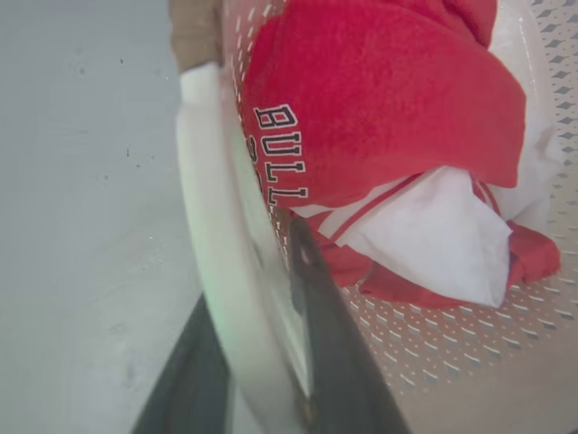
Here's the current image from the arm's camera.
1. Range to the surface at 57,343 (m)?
Approximately 0.259 m.
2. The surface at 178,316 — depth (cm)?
Approximately 26.6 cm.
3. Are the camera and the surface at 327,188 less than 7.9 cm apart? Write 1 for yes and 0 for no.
0
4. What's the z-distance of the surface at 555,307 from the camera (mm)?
Approximately 191 mm.
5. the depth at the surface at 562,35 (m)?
Approximately 0.231 m.
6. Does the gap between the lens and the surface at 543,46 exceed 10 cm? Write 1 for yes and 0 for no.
1
